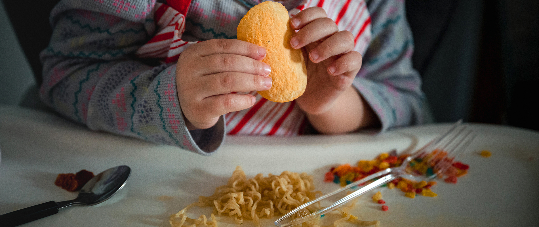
**Question:** Does the red food crumb near (73, 180) lie beyond 20 centimeters of the camera? Return JSON.
**Answer:** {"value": true}

**Question:** distance camera the spot at (166, 168)
Give it in centimetres. Return JSON.
**Answer:** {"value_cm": 30.8}

**Question:** What's the as-the-crow-flies distance from the colorful cereal pile near (399, 183) to the red food crumb near (73, 180)? Give it in centimetres. Return JSON.
**Answer:** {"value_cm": 25.0}

